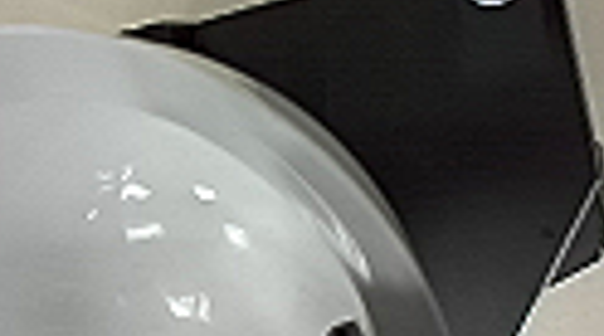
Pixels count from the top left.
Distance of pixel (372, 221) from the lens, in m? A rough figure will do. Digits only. 0.15
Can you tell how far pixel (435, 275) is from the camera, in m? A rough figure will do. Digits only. 0.38
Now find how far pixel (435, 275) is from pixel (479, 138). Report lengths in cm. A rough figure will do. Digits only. 12
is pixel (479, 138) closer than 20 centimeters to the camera Nope
